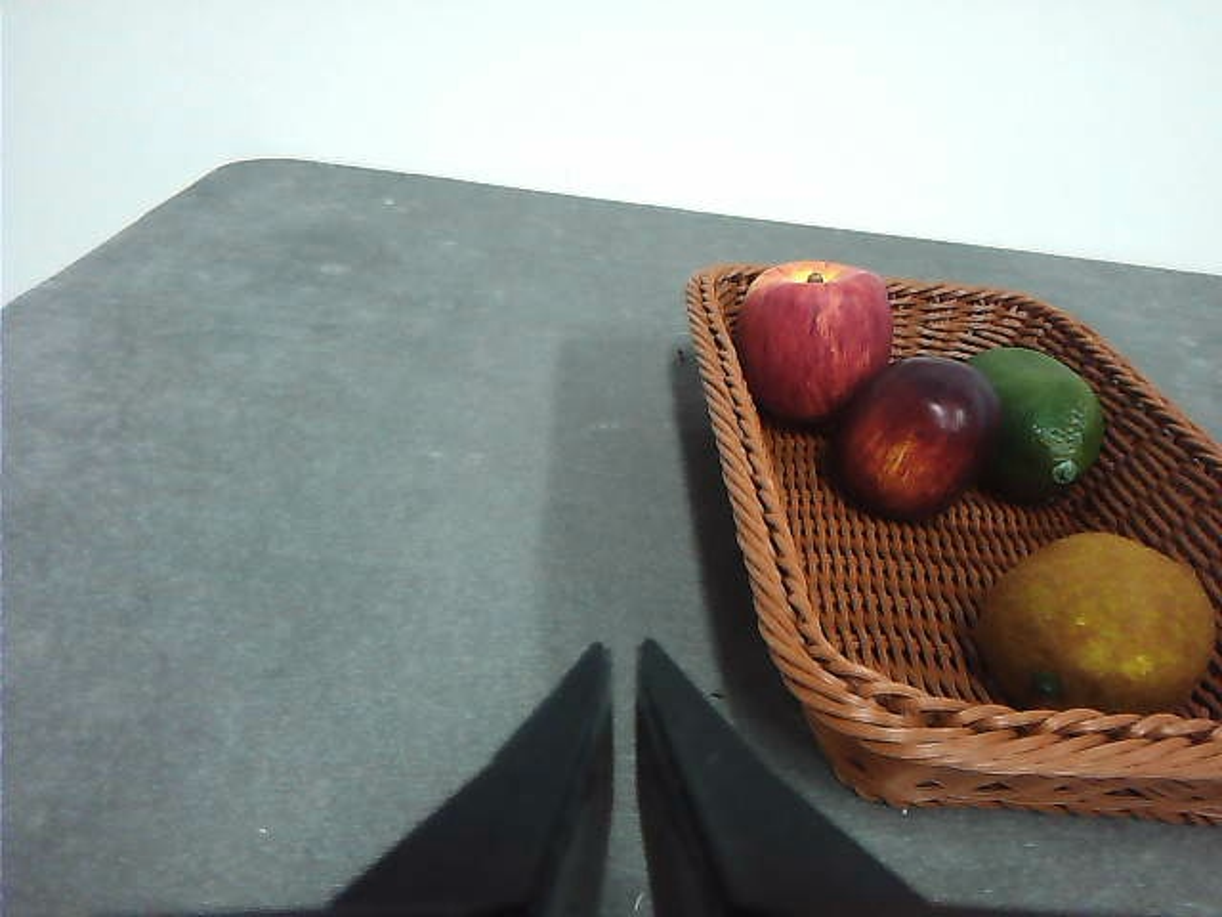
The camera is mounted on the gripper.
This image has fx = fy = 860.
Reading the photo row by row from the bottom, which of the yellowish fruit or the dark purple round fruit near (913, 434) would you reach first? Answer: the yellowish fruit
After a quarter turn clockwise of the image, which of the dark purple round fruit near (913, 434) or the yellowish fruit lies closer to the left edge? Answer: the yellowish fruit
Looking at the front of a transparency of this image, is the yellowish fruit on the right or left of the red apple? Answer: right
Of the statements the yellowish fruit is nearer or the red apple is nearer, regarding closeness to the lens, which one holds? Answer: the yellowish fruit is nearer
If an editor dragged the two together until they overlapped, respecting occlusion by depth, which of the red apple or the yellowish fruit would stay fully visible? Answer: the yellowish fruit
Which side of the green lime-like fruit near (1041, 421) needs a block so the red apple can't slide sideways into it, left or right, from the camera's view? Answer: left
